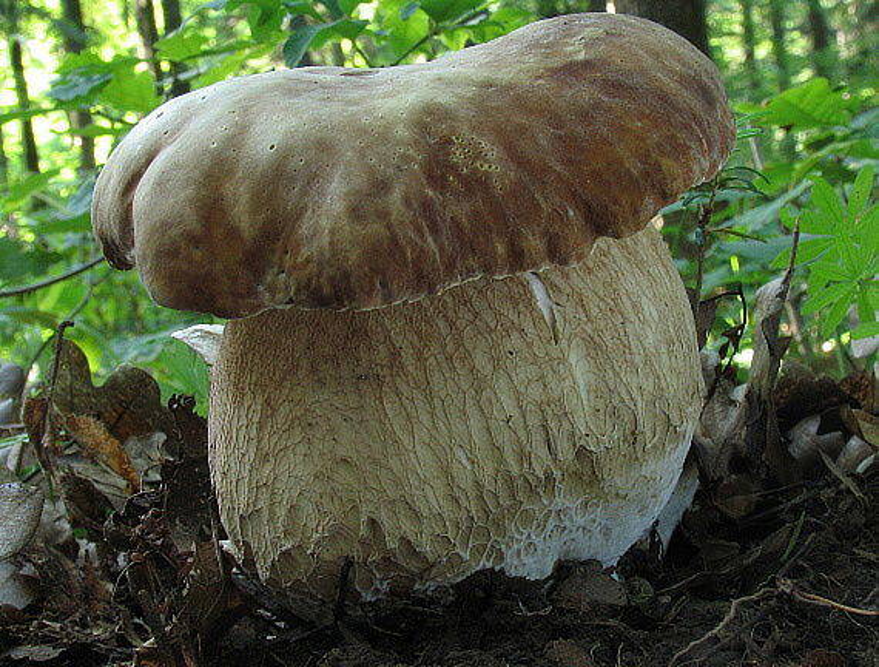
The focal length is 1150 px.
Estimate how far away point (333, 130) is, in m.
0.24
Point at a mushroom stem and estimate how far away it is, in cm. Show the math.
Location: (455, 428)
Edges: (215, 484), (696, 372)
Span in pixels = √((696 − 215)² + (484 − 372)²) = 494 px
True span ≈ 11.6 cm
Distance = focal length × true span / span in pixels = 1150 × 11.6 / 494 = 27.0 cm
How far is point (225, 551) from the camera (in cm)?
28.9
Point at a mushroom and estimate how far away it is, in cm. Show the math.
Location: (435, 297)
Edges: (213, 445), (727, 107)
Span in pixels = √((727 − 213)² + (445 − 107)²) = 615 px
True span ≈ 14.1 cm
Distance = focal length × true span / span in pixels = 1150 × 14.1 / 615 = 26.4 cm
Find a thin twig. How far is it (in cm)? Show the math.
Location: (50, 400)
Edges: (50, 477), (60, 323)
Span in pixels = √((60 − 50)² + (477 − 323)²) = 154 px
True span ≈ 4.5 cm
Distance = focal length × true span / span in pixels = 1150 × 4.5 / 154 = 33.6 cm
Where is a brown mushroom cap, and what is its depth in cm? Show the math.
Location: (412, 167)
Edges: (97, 232), (727, 107)
Span in pixels = √((727 − 97)² + (232 − 107)²) = 642 px
True span ≈ 13.5 cm
Distance = focal length × true span / span in pixels = 1150 × 13.5 / 642 = 24.2 cm
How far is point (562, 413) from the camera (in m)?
0.27
